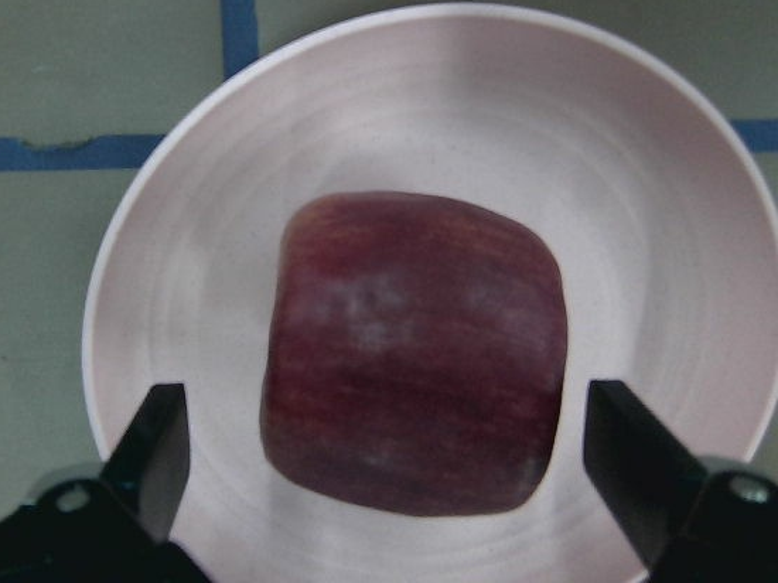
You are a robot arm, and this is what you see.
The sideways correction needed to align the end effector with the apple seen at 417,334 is 0.5 centimeters to the right.
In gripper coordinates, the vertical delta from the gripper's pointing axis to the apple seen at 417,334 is 2.7 centimeters up.
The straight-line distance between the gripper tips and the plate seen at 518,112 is 8.6 centimeters.
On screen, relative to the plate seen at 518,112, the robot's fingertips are lower.
